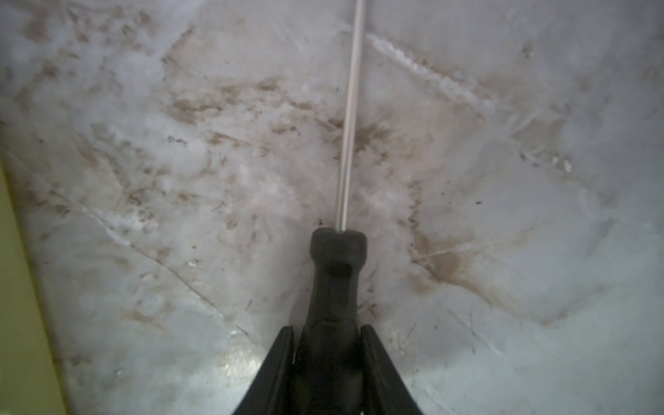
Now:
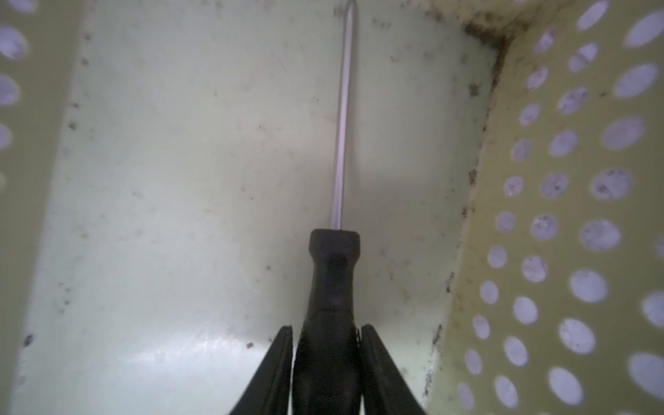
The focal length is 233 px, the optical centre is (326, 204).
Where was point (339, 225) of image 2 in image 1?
moved
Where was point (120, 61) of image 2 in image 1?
out of view
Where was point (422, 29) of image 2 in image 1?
out of view
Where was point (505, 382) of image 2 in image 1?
out of view
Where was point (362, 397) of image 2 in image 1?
moved
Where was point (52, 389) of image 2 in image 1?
out of view
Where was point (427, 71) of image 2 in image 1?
out of view
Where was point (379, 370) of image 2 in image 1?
on the gripper
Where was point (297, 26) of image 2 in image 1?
out of view
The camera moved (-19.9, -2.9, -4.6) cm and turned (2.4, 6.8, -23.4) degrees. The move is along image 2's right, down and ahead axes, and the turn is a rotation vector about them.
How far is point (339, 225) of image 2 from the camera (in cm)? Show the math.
Match in image 1: it moved, so can't triangulate
Depth ≈ 11.0 cm
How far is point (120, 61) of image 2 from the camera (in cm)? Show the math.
Match in image 1: out of view, so can't triangulate
Depth ≈ 9.9 cm
